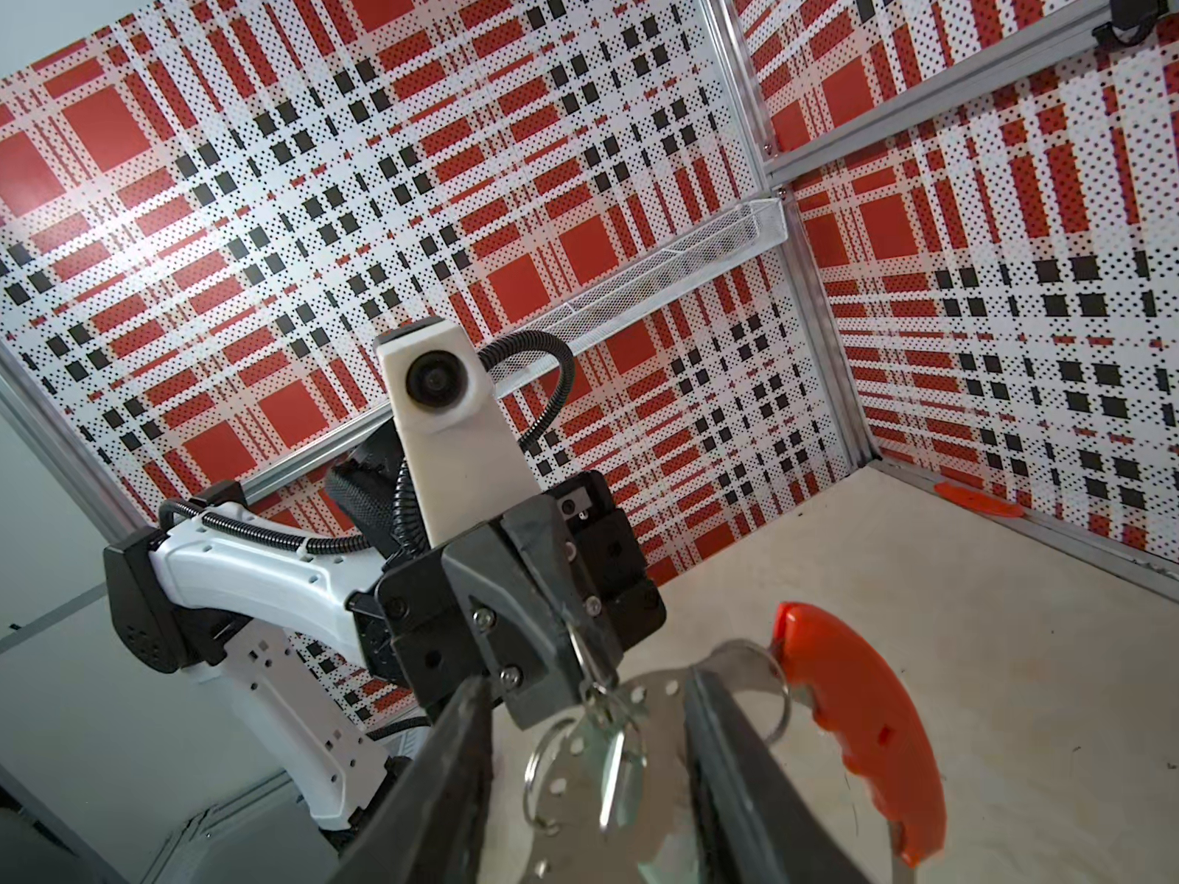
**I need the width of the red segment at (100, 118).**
0.066 metres

